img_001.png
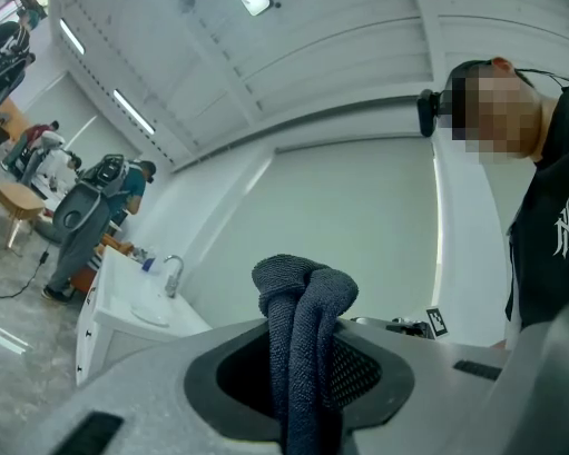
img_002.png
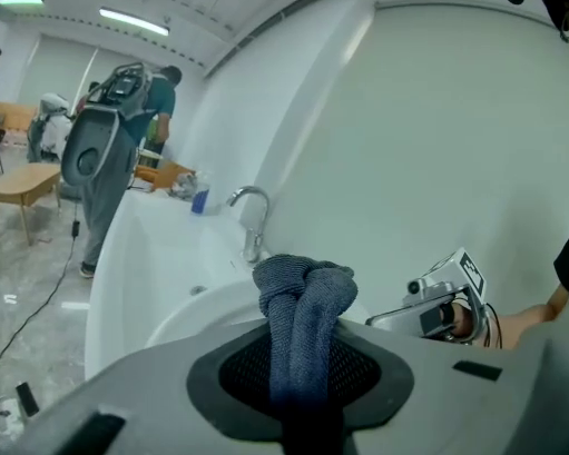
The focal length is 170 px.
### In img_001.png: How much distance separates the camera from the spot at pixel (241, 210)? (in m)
1.63

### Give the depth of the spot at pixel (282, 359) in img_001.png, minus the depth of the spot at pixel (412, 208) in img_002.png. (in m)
-0.42

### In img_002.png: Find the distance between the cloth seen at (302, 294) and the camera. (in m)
0.09

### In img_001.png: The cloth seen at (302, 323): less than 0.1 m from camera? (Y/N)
Y

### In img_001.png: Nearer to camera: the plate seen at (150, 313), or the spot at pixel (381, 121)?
plate seen at (150, 313)

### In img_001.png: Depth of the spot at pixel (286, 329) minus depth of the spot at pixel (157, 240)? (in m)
-1.77

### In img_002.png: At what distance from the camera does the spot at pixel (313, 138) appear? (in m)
0.82

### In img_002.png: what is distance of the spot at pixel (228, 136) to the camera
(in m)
1.18

